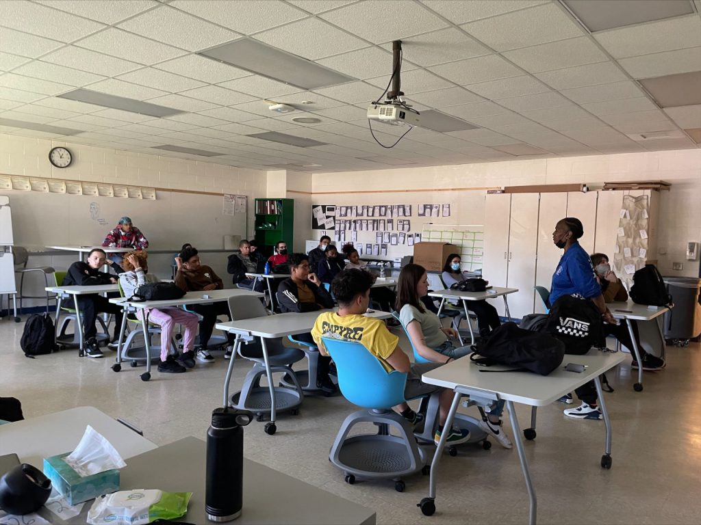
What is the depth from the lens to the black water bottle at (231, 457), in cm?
112.2
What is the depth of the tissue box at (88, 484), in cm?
120.3
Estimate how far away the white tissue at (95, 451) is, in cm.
128.6
